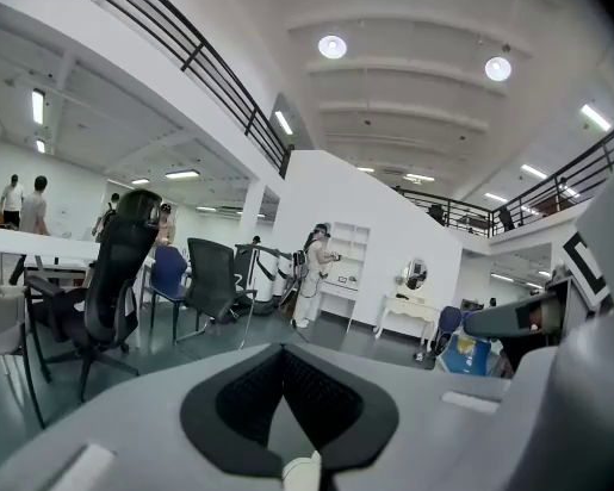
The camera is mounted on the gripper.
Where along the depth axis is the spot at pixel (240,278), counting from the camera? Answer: 8.1 ft
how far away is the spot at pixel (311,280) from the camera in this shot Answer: 9.0 ft
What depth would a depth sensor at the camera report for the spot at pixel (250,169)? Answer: 10.1 ft
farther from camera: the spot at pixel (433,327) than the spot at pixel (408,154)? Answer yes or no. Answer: No
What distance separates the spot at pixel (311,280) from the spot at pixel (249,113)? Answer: 11.1 ft
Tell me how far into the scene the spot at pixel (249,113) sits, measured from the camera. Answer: 9.9 ft
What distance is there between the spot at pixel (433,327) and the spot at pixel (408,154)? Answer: 22.2 ft
